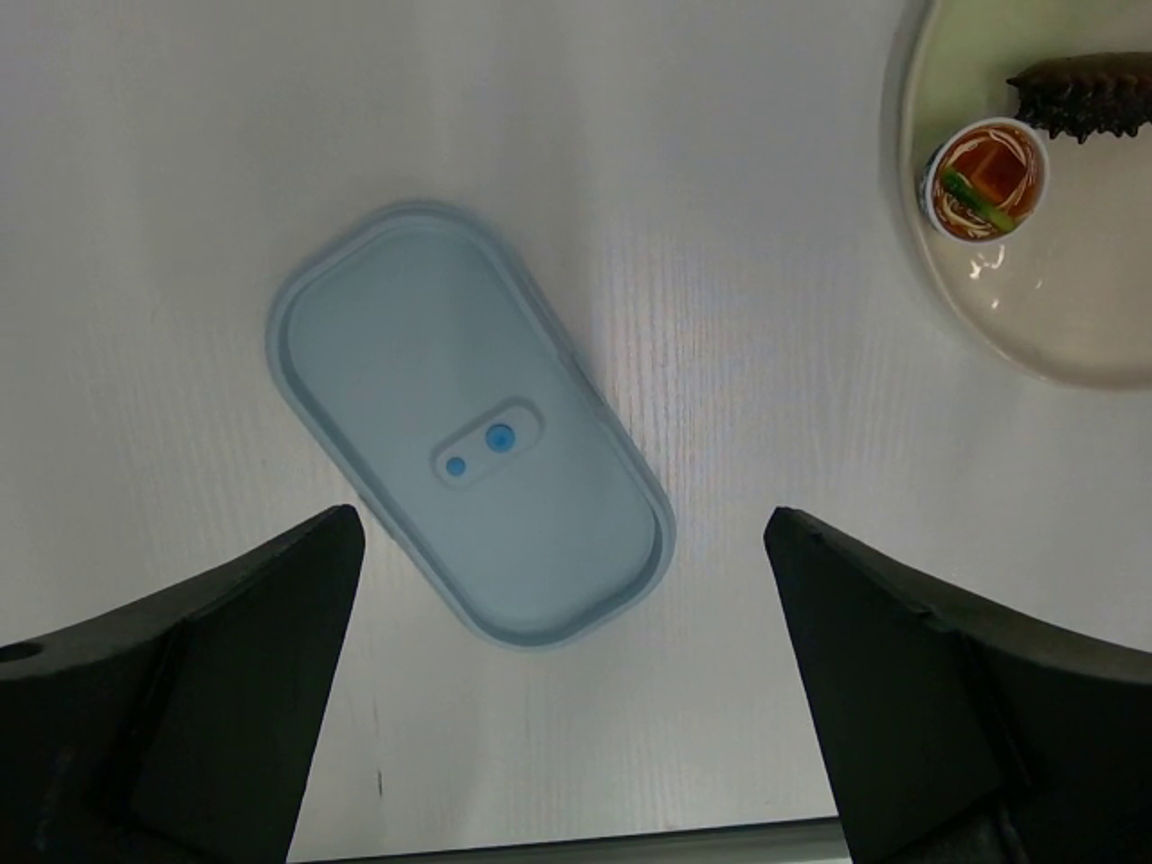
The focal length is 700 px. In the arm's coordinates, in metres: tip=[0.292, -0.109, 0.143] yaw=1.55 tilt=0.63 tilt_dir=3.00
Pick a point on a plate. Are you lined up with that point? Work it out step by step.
Plate: at (1057, 296)
Going straight down, the gripper lands at: (543, 406)
Offset right in the picture: about 0.206 m
Offset up in the picture: about 0.046 m
Picture right, in the arm's axes = (cos(yaw), sin(yaw)) = (cos(1.55), sin(1.55)) = (0.021, 1.000)
Picture up, in the arm's axes = (-sin(yaw), cos(yaw)) = (-1.000, 0.021)
Move = offset right * picture right + offset up * picture up = 0.206 * (0.021, 1.000) + 0.046 * (-1.000, 0.021) = (-0.042, 0.207) m
New position = tip + move = (0.292, -0.109) + (-0.042, 0.207) = (0.250, 0.098) m
Length of the move = sqrt((-0.042)^2 + 0.207^2) = 0.211 m
Lined up (within 0.02 m)? 0.211 >= 0.02, so no
